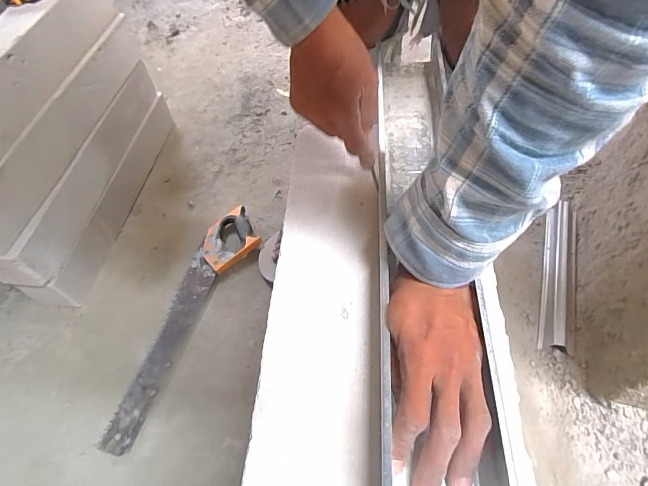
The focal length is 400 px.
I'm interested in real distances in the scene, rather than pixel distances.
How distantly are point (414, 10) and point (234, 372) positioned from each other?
642mm

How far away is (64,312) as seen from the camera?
790 mm

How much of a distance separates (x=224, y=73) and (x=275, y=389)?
47.69 inches

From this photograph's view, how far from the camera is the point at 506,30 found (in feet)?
0.554

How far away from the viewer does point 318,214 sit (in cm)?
40.5

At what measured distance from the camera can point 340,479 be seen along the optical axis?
0.890 feet

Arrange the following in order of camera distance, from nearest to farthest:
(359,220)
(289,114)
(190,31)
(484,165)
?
1. (484,165)
2. (359,220)
3. (289,114)
4. (190,31)

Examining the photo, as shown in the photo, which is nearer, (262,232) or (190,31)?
(262,232)

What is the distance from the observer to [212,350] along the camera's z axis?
0.735m

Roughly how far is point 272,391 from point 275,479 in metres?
0.059

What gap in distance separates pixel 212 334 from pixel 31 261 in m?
0.339

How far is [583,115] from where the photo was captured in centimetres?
17.4

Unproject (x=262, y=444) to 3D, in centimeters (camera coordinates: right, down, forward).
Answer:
(-4.5, 14.5, 28.3)

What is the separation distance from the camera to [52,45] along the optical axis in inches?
28.44

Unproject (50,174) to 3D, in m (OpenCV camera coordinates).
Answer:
(-0.498, -0.124, 0.699)

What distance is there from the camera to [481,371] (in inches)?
10.99

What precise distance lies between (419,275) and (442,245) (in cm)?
4.1

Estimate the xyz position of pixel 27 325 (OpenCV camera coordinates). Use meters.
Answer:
(-0.604, 0.168, 0.779)

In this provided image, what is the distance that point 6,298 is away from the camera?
81.2 cm

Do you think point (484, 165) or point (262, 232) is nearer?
point (484, 165)

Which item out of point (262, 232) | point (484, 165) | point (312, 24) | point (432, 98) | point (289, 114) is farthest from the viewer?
point (289, 114)

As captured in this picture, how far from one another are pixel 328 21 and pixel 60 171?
634mm

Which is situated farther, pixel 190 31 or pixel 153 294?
pixel 190 31
